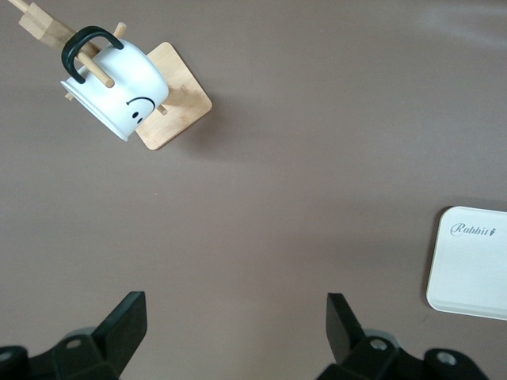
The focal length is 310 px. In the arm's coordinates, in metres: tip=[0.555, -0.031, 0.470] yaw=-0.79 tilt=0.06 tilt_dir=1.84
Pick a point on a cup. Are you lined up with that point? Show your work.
Cup: at (122, 106)
Where the gripper would land: (262, 209)
Gap right in the picture ≈ -0.148 m
Gap up in the picture ≈ 0.152 m
Picture right, in the arm's axes = (cos(yaw), sin(yaw)) = (cos(-0.79), sin(-0.79)) = (0.704, -0.710)
Picture up, in the arm's axes = (-sin(yaw), cos(yaw)) = (0.710, 0.704)
Move = gap right * picture right + gap up * picture up = -0.148 * (0.704, -0.710) + 0.152 * (0.710, 0.704) = (0.004, 0.212) m
Goal = tip + move = (0.555, -0.031) + (0.004, 0.212) = (0.559, 0.181) m
Distance to move = sqrt(0.004^2 + 0.212^2) = 0.212 m
Lined up (within 0.02 m)? 0.212 >= 0.02, so no
